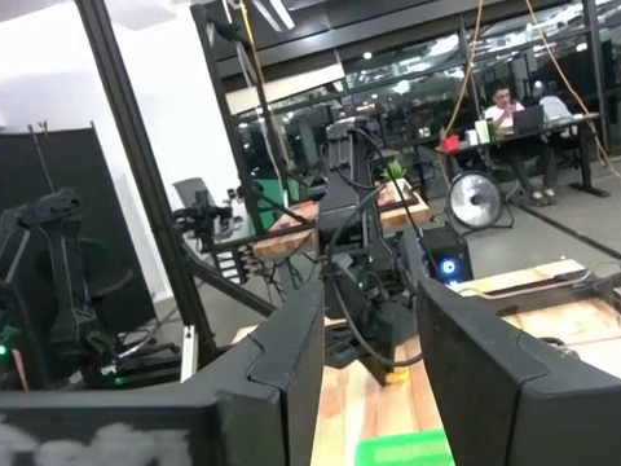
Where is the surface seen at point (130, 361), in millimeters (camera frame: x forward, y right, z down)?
(925, -384, 275)

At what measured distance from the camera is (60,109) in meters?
3.541

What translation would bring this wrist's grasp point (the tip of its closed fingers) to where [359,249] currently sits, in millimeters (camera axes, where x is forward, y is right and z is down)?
(447, 47, 3)

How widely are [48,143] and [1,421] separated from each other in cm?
368.4

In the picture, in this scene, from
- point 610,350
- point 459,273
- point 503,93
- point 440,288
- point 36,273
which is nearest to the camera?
point 440,288

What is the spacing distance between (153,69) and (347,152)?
3.449 m

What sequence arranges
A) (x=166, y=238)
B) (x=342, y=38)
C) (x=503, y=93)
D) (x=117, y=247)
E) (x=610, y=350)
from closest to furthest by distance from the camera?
1. (x=610, y=350)
2. (x=166, y=238)
3. (x=117, y=247)
4. (x=503, y=93)
5. (x=342, y=38)

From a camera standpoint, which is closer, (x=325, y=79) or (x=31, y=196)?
(x=31, y=196)

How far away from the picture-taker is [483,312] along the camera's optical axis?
83 millimetres

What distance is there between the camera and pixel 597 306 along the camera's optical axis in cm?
66.3

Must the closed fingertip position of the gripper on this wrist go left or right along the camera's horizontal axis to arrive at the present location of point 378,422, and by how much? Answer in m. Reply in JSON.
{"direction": "right", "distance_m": 0.073}

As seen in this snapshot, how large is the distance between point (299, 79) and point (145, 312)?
9.405ft

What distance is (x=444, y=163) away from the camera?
4.018 meters

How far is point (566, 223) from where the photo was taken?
3.389 meters

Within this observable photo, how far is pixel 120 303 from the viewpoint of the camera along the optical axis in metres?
3.259

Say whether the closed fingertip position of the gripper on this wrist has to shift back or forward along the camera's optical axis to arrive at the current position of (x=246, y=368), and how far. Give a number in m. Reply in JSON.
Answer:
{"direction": "back", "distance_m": 0.045}

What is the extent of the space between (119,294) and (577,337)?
3246 mm

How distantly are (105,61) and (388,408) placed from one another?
2.274 feet

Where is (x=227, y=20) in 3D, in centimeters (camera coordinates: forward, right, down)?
(230.9, -45.0, -115.9)

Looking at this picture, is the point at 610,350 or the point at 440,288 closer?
the point at 440,288

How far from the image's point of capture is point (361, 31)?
439.9 cm

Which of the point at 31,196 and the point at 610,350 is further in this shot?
the point at 31,196

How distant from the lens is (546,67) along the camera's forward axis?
406.7cm

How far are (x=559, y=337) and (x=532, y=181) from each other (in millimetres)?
4018

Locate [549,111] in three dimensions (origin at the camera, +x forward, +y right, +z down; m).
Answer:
(3.901, 2.312, -1.172)

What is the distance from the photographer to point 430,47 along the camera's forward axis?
13.968ft

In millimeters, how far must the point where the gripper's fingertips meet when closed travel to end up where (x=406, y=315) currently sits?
476
